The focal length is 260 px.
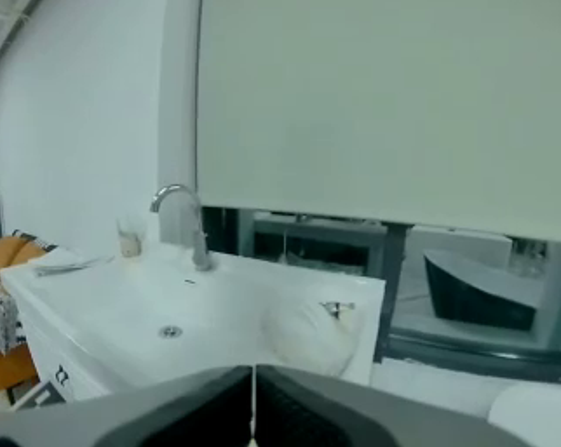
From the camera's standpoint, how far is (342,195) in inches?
30.96

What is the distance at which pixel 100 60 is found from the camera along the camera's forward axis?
0.931 m

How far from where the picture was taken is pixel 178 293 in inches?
27.15

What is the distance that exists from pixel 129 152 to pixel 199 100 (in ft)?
1.117

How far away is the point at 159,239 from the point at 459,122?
3.341 feet

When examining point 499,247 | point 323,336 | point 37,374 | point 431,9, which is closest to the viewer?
point 323,336

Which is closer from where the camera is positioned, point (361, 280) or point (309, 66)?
point (361, 280)

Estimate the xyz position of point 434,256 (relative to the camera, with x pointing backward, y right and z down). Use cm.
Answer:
(-140.2, 88.6, 18.4)

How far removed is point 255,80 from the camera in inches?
33.29

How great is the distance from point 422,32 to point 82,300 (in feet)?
4.064

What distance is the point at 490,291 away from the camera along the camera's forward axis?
3.435 ft

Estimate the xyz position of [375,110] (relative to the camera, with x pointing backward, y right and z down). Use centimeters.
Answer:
(-71.3, 27.6, -32.6)

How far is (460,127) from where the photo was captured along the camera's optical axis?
24.73 inches

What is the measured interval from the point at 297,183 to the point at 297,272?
299mm

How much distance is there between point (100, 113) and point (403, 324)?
5.154 feet

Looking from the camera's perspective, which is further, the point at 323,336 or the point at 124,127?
the point at 124,127

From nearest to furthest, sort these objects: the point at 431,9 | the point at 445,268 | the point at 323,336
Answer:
the point at 323,336 < the point at 431,9 < the point at 445,268

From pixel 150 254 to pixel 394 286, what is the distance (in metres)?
0.836

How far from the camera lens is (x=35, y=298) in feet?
1.415

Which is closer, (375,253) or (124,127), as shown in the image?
(124,127)

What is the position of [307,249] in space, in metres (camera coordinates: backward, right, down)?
(-1.428, 0.149, 0.142)

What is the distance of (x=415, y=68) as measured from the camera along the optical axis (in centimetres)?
65.0

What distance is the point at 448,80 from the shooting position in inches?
24.45
